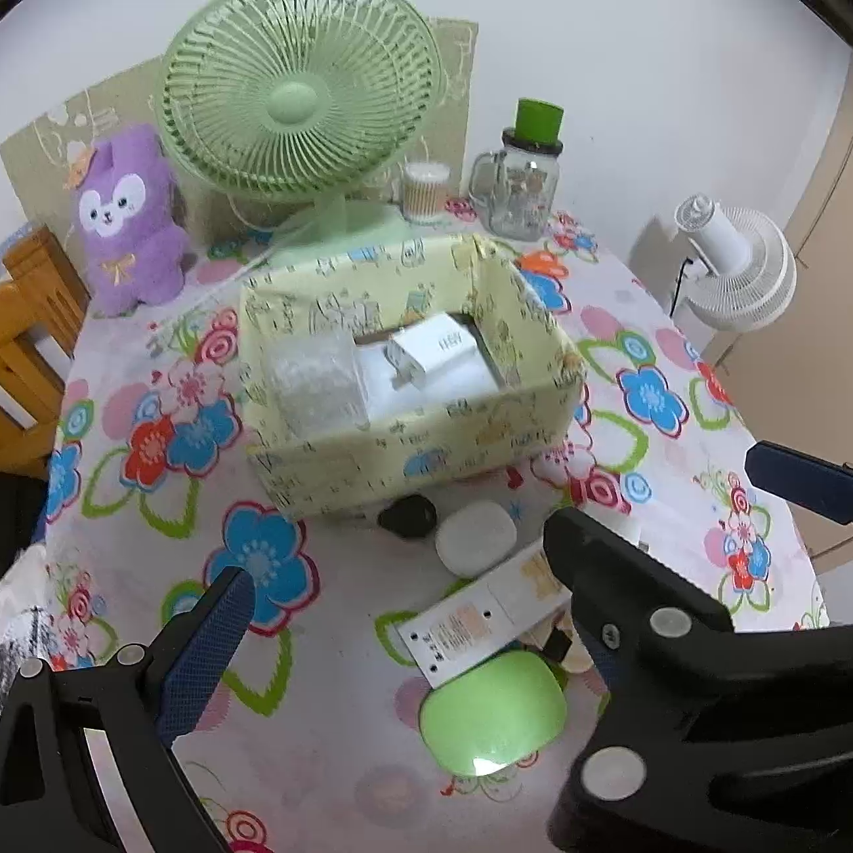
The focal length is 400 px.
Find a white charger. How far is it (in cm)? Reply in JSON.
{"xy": [439, 347], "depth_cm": 30.5}
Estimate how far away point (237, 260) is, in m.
0.418
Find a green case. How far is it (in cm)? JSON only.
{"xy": [495, 718], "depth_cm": 20.8}
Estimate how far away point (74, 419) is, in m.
0.307
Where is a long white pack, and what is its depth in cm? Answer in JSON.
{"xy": [485, 617], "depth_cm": 22.3}
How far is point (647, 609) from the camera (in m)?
0.061
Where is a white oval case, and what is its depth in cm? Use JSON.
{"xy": [475, 537], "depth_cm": 25.5}
